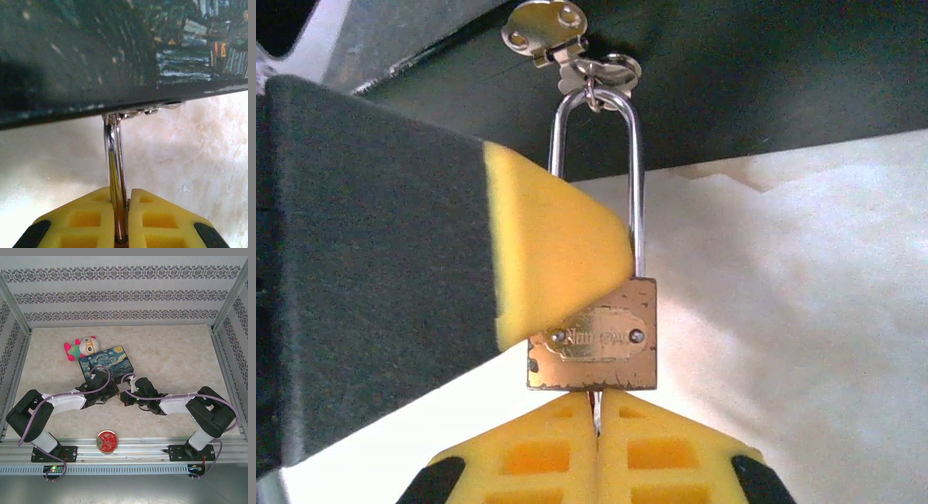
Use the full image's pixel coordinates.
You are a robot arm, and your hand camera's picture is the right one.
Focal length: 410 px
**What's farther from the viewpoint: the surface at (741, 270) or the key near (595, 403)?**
surface at (741, 270)

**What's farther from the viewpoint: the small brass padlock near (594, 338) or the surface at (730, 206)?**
surface at (730, 206)

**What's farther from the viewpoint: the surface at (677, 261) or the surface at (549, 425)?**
surface at (677, 261)

